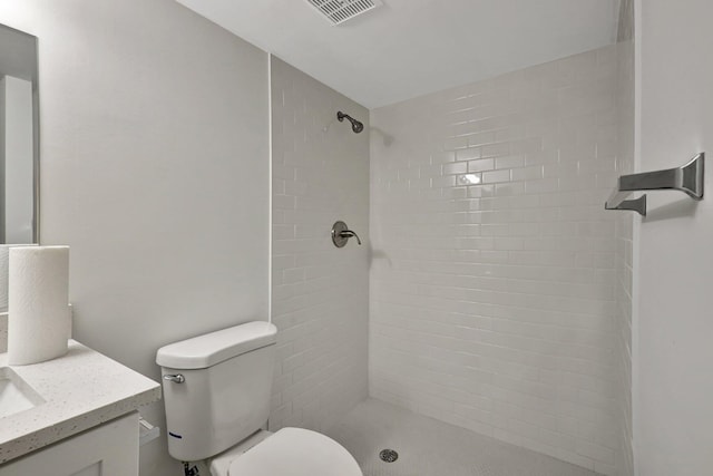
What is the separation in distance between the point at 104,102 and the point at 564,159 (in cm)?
212

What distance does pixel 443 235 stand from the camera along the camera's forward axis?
7.21 ft

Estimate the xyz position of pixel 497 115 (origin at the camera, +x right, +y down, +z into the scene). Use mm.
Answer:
(846, -736, 2004)

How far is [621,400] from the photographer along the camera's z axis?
145 centimetres

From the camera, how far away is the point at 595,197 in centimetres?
175

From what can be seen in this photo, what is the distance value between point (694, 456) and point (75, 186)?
5.17 ft

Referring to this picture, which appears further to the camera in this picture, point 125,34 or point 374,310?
point 374,310

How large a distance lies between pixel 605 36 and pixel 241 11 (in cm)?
170

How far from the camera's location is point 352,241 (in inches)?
92.0

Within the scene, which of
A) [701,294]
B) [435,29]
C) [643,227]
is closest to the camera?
[701,294]

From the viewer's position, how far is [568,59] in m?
1.79

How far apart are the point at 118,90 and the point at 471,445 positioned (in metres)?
2.45

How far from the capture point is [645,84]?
0.82 metres

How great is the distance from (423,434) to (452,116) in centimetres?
202

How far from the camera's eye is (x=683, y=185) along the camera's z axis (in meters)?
0.46

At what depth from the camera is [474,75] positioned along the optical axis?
6.54 ft

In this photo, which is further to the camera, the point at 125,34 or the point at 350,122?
the point at 350,122

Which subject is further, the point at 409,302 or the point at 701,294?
the point at 409,302

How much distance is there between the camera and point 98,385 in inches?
29.7

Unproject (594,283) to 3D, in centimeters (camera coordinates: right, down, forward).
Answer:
(125, 24, 175)

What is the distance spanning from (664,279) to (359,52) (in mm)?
1630

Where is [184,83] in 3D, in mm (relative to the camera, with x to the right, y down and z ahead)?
(-711, -640, 1379)

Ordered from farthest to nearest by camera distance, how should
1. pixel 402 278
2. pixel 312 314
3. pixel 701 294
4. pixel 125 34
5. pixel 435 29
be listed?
pixel 402 278 → pixel 312 314 → pixel 435 29 → pixel 125 34 → pixel 701 294
